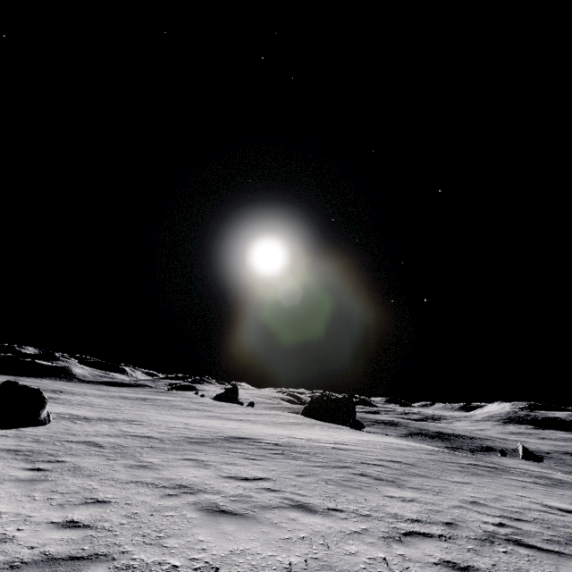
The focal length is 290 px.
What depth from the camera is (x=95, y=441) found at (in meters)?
11.9

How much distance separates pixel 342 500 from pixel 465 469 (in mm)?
10756

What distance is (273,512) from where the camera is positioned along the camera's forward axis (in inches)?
221

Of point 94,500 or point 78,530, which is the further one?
point 94,500

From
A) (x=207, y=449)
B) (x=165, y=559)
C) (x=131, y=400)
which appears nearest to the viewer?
(x=165, y=559)

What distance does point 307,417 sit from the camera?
59.9 meters

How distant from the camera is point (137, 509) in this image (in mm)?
5160

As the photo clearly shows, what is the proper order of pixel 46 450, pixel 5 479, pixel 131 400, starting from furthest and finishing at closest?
pixel 131 400 → pixel 46 450 → pixel 5 479

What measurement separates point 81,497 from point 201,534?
2.86m

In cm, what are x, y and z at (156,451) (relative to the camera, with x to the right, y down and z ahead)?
(-485, 622, 1073)

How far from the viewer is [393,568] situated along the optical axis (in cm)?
398

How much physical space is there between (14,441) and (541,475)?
25286 mm

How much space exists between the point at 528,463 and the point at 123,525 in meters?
97.9

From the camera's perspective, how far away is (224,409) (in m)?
54.3

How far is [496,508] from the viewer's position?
7.50m

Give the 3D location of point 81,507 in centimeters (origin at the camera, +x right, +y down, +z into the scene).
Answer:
(-362, 392, 507)

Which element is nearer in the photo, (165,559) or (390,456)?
(165,559)

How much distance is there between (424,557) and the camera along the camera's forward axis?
4.39 m

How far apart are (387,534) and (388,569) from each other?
4.11 feet

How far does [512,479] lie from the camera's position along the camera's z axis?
1293 centimetres

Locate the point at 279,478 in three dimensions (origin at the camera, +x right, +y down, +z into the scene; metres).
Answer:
(-0.19, 5.46, 8.11)

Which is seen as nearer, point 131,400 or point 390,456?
point 390,456

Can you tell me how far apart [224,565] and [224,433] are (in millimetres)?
16876
